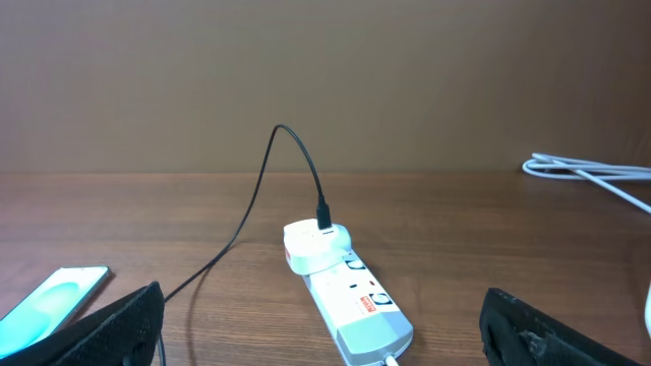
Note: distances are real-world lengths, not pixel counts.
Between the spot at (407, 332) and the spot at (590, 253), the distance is 28.1 centimeters.
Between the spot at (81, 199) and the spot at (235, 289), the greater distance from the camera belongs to the spot at (81, 199).
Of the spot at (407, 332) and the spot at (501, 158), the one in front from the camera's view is the spot at (407, 332).
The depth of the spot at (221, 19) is 54.5 centimeters.
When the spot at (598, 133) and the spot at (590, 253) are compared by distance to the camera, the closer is the spot at (590, 253).
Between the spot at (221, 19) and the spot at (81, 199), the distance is 39.9 centimeters.
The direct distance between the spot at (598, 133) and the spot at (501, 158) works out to 16.3 centimeters.
